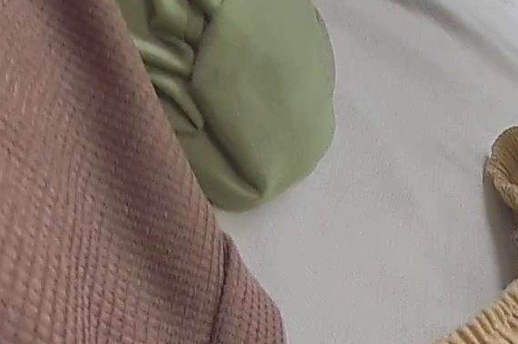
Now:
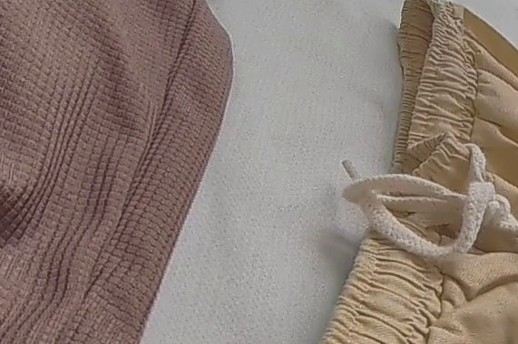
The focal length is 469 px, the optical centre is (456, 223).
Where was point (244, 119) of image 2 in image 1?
out of view
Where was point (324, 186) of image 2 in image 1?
out of view
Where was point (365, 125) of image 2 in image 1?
out of view
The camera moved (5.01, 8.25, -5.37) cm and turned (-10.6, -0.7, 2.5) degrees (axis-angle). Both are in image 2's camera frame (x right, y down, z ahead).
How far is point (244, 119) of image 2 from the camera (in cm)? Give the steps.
Match in image 1: out of view, so can't triangulate
Depth by eye ≈ 17.1 cm
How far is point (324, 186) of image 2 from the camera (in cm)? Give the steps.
Match in image 1: out of view, so can't triangulate
Depth by eye ≈ 18.5 cm
